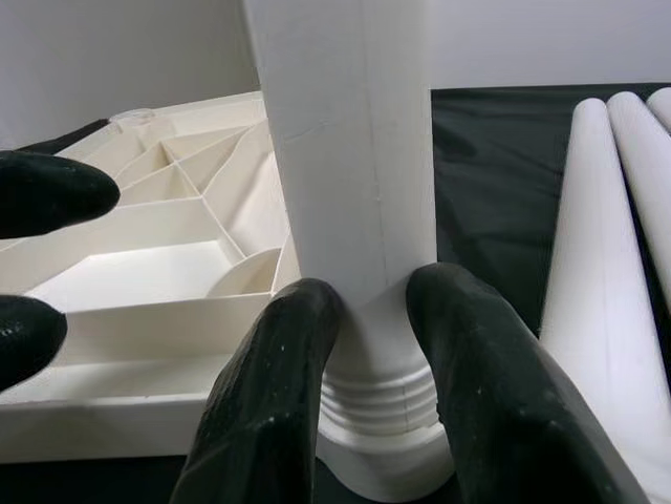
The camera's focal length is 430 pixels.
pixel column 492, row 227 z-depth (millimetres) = 253
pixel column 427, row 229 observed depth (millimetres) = 97
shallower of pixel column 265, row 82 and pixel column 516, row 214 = pixel column 265, row 82
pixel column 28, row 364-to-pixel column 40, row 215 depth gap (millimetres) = 29
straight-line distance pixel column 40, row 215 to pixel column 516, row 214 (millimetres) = 247
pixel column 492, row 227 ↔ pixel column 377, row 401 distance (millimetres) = 176
